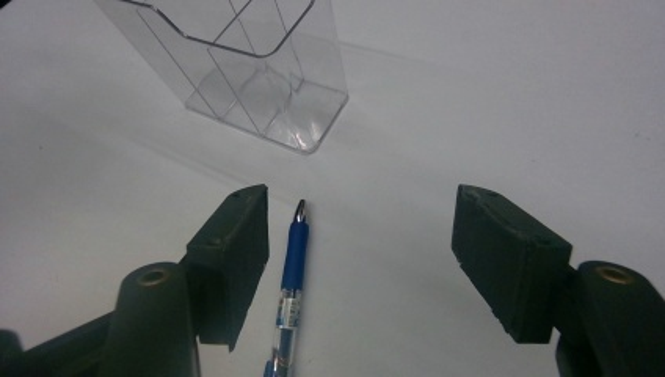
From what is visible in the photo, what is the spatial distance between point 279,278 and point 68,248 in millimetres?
156

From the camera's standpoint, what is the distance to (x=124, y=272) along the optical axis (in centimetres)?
21.7

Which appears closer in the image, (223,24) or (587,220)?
(587,220)

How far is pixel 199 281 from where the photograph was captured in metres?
0.069

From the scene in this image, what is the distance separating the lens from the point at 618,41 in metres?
0.228

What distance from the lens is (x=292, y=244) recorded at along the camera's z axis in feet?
0.640

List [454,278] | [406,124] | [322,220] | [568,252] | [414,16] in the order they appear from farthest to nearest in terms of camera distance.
1. [414,16]
2. [406,124]
3. [322,220]
4. [454,278]
5. [568,252]

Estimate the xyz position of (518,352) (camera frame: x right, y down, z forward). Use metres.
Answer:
(0.088, 0.078, 0.160)

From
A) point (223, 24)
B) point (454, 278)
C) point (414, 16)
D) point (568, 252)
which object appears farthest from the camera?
point (414, 16)

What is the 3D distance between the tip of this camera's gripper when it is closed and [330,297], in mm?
93

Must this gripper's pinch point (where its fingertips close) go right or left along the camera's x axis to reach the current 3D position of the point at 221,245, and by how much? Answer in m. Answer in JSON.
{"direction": "left", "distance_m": 0.031}

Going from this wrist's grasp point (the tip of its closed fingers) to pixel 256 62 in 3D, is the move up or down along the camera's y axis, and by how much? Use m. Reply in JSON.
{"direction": "up", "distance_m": 0.065}

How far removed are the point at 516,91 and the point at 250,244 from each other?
215 mm

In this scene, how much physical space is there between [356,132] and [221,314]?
0.180m

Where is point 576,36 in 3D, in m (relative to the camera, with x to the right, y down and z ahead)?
(0.170, -0.105, 0.236)

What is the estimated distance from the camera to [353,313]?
0.182m

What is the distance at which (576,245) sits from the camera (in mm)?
176

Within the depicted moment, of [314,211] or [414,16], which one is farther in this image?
[414,16]

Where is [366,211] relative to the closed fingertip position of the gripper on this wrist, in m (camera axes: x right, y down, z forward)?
(0.012, 0.008, 0.094)

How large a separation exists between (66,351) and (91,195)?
237 millimetres

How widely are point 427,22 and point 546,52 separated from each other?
8.9cm

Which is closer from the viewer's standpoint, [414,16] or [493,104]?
[493,104]

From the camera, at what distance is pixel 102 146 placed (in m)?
0.273

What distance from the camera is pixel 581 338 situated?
0.195 ft

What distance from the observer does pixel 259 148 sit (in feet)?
0.796

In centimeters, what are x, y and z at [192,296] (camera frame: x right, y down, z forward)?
(-2.8, 2.2, 6.9)

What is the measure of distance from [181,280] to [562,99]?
0.799 feet
